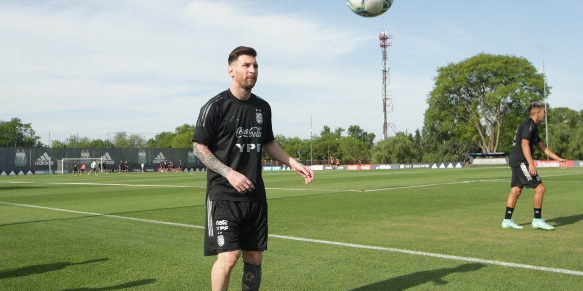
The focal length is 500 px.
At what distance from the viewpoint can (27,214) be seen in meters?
12.0

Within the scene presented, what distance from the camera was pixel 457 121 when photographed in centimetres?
6519

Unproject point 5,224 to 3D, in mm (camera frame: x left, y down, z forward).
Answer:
(5764, 1594, 10059)

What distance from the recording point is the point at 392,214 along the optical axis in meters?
10.9

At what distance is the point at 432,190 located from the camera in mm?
17959

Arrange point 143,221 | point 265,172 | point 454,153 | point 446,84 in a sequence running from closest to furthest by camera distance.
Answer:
point 143,221
point 265,172
point 446,84
point 454,153

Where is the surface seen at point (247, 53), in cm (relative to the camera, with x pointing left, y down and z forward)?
(34, -71, 383)

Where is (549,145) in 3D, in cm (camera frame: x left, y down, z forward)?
(-3725, 4, 7143)

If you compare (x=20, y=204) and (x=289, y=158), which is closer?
(x=289, y=158)

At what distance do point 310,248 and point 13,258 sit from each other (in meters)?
3.92

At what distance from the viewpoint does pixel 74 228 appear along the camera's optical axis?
9279 mm

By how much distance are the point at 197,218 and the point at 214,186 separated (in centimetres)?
706

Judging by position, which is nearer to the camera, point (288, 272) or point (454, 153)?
point (288, 272)

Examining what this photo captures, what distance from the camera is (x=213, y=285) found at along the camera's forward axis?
372cm

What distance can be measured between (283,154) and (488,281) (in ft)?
8.17

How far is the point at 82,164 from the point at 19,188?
43.5 metres

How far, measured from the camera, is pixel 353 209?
1208 centimetres

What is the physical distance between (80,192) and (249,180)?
1850cm

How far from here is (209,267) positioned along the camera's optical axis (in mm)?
5811

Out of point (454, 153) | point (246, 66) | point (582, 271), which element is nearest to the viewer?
point (246, 66)

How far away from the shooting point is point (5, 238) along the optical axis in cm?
821

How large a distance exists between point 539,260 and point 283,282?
3.16 meters

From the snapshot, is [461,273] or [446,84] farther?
[446,84]
